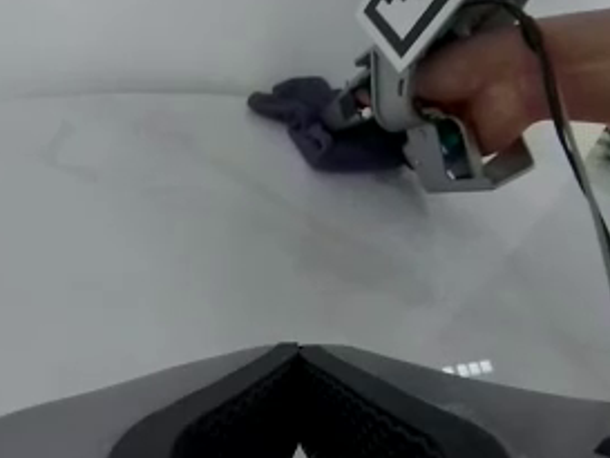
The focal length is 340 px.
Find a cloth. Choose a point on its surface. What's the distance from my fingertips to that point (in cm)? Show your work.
Where the fingertips would meet: at (311, 338), depth ~ 11.0 cm
Cloth: at (298, 101), depth ~ 32.8 cm
Ahead = object depth - fingertip depth = 32.8 - 11.0 = 21.8 cm
Right of the fingertips ~ 0.2 cm
Down from the fingertips ~ -13.4 cm
Total distance = sqrt(ahead**2 + right**2 + down**2) = sqrt(21.8**2 + 0.2**2 + (-13.4)**2) = 25.6 cm
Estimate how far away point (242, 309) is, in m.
0.172
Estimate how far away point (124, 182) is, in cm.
22.5
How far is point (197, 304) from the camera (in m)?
0.168
